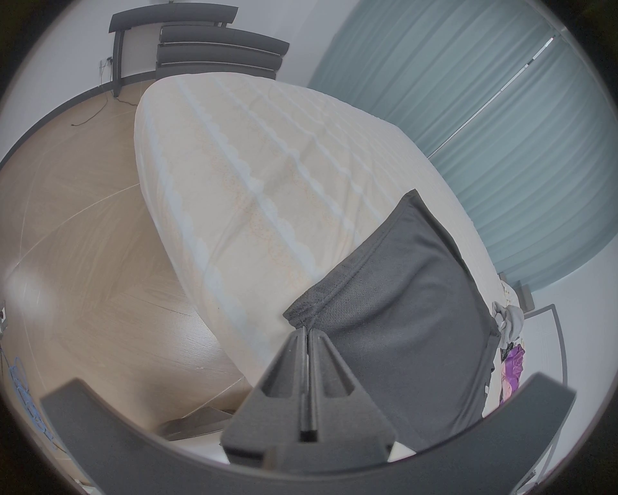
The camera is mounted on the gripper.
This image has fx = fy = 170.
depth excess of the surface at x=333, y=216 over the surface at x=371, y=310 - 40 mm
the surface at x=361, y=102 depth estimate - 1314 mm
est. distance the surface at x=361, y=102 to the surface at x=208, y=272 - 2006 mm
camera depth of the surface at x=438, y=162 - 1113 mm
